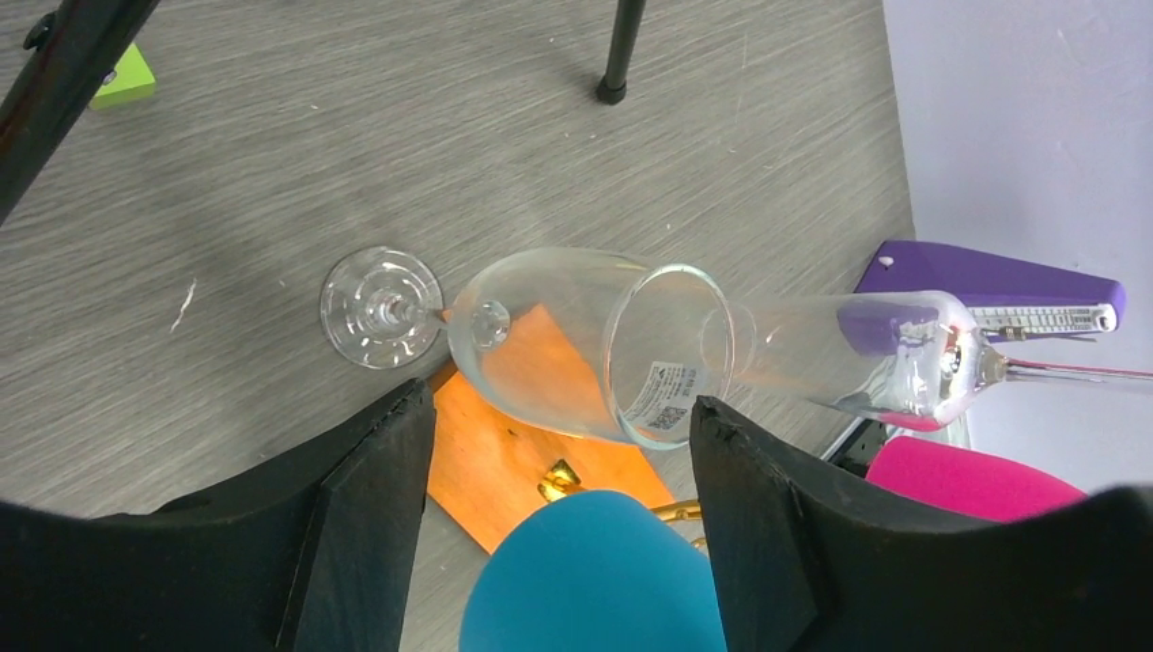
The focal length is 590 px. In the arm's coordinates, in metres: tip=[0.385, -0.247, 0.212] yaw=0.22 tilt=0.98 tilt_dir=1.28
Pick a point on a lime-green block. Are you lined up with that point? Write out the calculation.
Lime-green block: at (129, 87)
Going straight down, the gripper lands at: (563, 399)
Offset right in the image: about -0.088 m
Offset up in the image: about 0.107 m
Image right, in the arm's axes = (cos(yaw), sin(yaw)) = (cos(0.22), sin(0.22)) = (0.976, 0.218)
Image up, in the arm's axes = (-sin(yaw), cos(yaw)) = (-0.218, 0.976)
Move = offset right * image right + offset up * image up = -0.088 * (0.976, 0.218) + 0.107 * (-0.218, 0.976) = (-0.109, 0.085) m
Target = tip + move = (0.385, -0.247) + (-0.109, 0.085) = (0.276, -0.162) m
Distance to move = sqrt((-0.109)^2 + 0.085^2) = 0.138 m
Lined up (within 0.02 m)? 0.138 >= 0.02, so no
